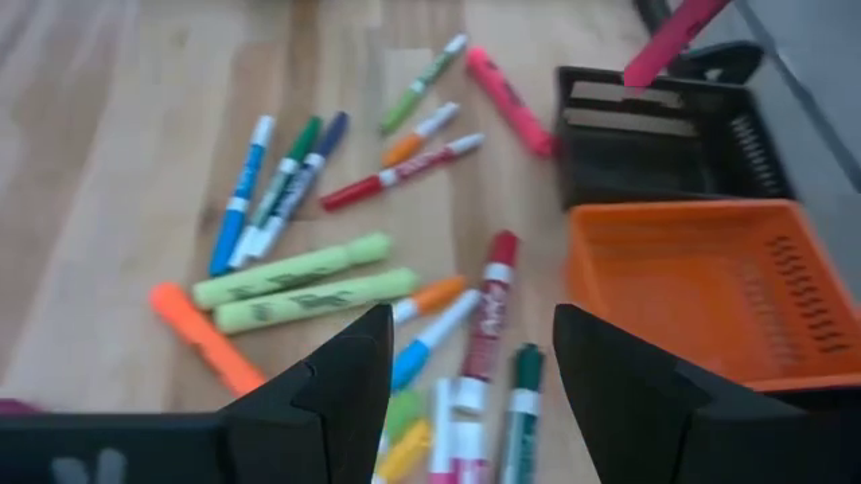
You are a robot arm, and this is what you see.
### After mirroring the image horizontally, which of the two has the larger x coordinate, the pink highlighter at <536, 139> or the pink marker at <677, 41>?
The pink highlighter

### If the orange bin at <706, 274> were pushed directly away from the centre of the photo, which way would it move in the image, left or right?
Right

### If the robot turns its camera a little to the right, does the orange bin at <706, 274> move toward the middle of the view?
Yes

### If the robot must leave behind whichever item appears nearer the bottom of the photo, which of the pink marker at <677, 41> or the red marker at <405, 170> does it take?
The pink marker

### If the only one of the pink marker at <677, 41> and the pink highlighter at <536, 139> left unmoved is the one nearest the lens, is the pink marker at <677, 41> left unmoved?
Yes

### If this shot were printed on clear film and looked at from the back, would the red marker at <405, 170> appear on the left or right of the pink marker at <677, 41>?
Right

